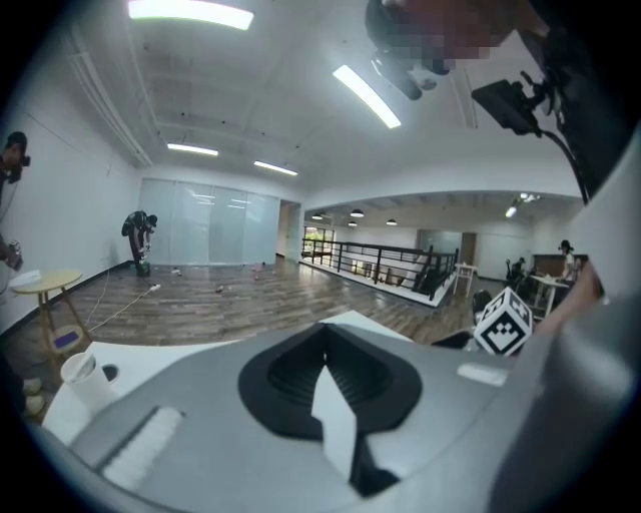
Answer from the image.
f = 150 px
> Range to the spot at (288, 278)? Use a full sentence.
The distance from the camera to the spot at (288, 278) is 342 centimetres.
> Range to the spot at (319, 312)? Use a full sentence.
The distance from the camera to the spot at (319, 312) is 200 centimetres.
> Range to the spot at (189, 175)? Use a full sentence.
The distance from the camera to the spot at (189, 175) is 295 centimetres.
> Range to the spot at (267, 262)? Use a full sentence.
The distance from the camera to the spot at (267, 262) is 469 centimetres.
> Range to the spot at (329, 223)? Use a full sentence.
The distance from the camera to the spot at (329, 223) is 526 centimetres.
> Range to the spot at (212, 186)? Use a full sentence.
The distance from the camera to the spot at (212, 186) is 339 centimetres.
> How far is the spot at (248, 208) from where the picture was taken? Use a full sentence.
The z-distance from the camera to the spot at (248, 208) is 410 centimetres.
